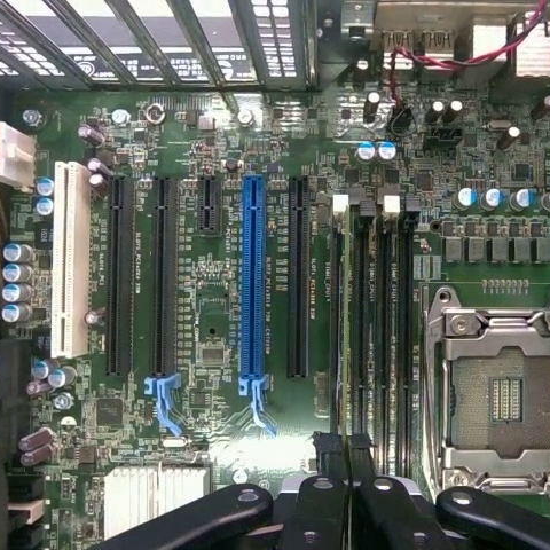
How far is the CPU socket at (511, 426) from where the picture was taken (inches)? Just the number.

8.1

